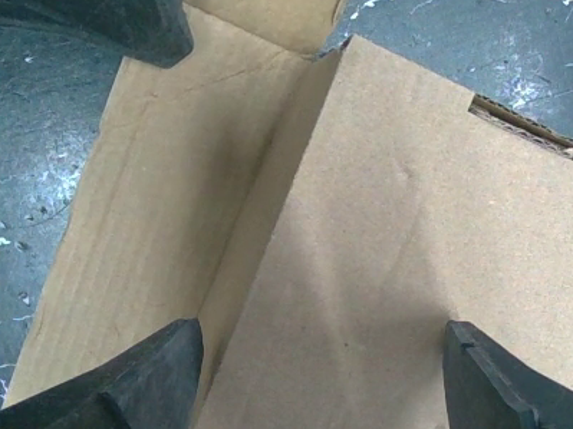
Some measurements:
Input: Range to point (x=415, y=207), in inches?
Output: It's about 5.5 in away.
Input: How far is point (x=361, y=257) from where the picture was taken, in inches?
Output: Point (x=361, y=257) sits about 5.5 in away.
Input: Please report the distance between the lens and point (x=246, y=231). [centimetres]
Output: Somewhere near 16.7 cm.
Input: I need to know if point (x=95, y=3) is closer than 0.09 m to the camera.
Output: No
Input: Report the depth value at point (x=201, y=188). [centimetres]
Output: Maybe 18.5 cm.
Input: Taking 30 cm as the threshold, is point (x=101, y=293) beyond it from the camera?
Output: No
